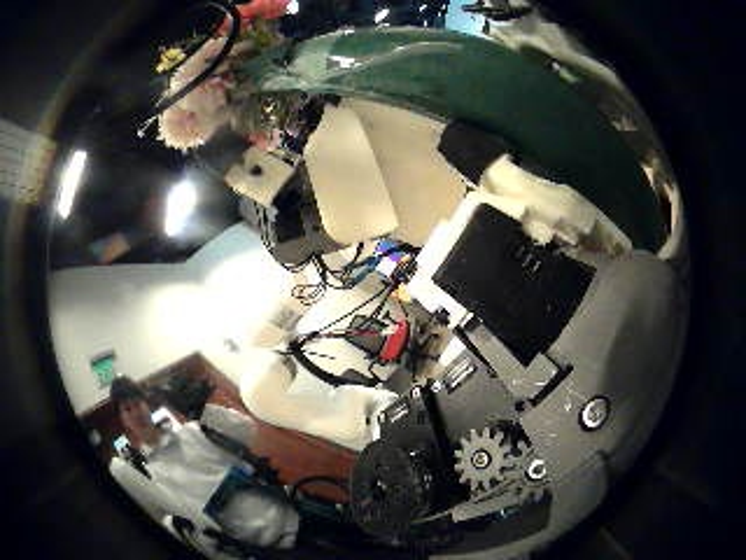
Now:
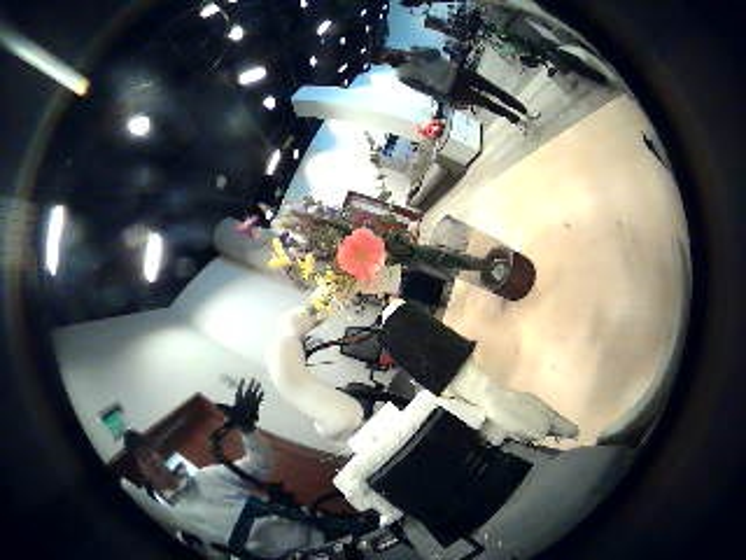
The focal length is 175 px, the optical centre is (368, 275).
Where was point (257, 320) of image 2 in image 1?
[270, 291]
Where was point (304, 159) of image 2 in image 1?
hidden
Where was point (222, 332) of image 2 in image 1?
[234, 296]
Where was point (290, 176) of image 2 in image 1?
hidden
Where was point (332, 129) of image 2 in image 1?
hidden
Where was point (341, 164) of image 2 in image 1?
hidden
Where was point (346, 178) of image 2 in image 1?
hidden
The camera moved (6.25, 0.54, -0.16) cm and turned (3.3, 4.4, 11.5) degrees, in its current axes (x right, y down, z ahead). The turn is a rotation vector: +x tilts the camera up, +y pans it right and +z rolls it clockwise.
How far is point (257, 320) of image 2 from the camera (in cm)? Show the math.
In image 1: (270, 291)
Lens distortion: too large to triangulate
Depth by eye ≈ 196.8 cm
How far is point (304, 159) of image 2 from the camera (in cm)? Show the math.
In image 1: hidden, so can't triangulate
Depth by eye ≈ 400.8 cm
